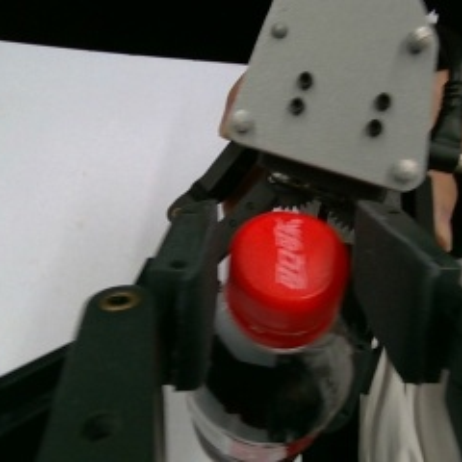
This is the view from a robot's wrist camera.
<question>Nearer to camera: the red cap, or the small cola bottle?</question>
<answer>the red cap</answer>
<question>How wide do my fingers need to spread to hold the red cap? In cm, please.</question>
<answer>~2.7 cm</answer>
